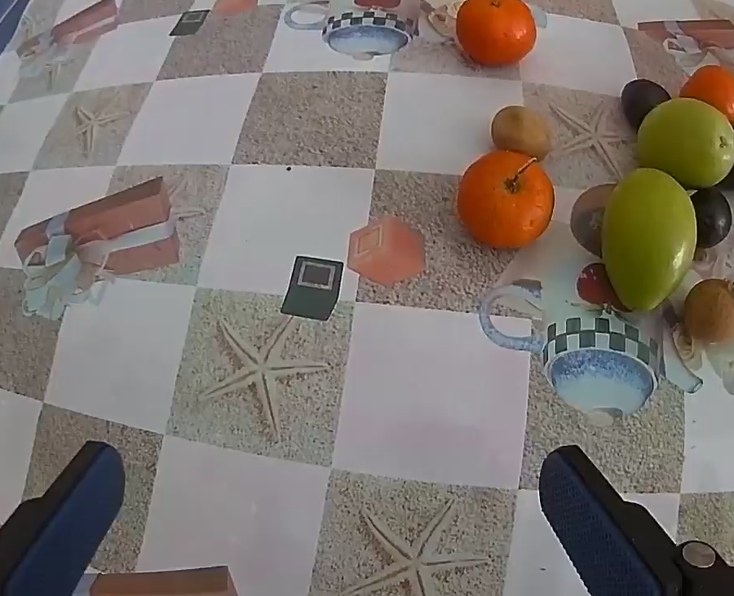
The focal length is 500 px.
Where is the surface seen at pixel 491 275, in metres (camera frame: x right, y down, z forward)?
(0.048, -0.009, 0.189)

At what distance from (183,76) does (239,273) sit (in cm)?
13.4

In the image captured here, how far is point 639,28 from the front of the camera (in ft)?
0.765

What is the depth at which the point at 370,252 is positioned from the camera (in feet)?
0.645

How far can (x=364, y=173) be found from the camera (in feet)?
0.691

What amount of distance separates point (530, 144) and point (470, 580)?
0.164 metres

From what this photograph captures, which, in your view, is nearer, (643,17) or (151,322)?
(151,322)

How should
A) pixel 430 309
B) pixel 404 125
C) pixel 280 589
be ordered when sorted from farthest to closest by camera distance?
1. pixel 404 125
2. pixel 430 309
3. pixel 280 589

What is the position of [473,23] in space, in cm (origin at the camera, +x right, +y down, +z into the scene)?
(5.2, -12.8, 20.7)

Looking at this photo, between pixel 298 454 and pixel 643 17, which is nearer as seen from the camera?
pixel 298 454

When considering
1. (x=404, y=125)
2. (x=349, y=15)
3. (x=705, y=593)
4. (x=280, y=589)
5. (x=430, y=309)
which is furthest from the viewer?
(x=349, y=15)

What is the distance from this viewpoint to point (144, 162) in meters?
0.226

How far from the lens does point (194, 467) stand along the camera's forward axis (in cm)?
17.2

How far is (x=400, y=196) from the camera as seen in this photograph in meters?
0.206

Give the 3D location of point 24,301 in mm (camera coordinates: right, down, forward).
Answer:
(-168, 2, 205)

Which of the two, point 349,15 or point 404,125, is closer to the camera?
point 404,125

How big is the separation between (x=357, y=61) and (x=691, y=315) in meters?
0.195

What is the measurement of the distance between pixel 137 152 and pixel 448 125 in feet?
0.507

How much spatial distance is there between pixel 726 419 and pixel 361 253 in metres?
0.165

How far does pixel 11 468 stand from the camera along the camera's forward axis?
17.5 cm

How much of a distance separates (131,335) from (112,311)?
0.053ft

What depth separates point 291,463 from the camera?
171 mm

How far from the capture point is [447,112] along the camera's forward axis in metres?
0.219
